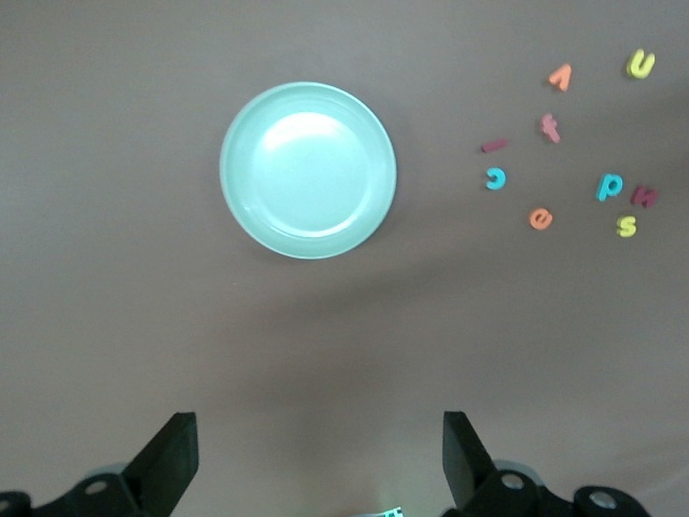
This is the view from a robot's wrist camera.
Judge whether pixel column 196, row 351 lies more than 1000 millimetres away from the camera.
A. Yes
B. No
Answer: B
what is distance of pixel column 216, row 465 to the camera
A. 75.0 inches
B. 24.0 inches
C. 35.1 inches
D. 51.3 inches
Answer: B
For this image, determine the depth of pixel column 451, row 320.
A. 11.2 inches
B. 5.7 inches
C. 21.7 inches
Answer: C
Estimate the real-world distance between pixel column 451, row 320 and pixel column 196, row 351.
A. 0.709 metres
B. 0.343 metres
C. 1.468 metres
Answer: B
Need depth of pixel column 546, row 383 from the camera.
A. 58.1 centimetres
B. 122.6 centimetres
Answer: A
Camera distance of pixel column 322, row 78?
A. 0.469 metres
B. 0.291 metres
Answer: A
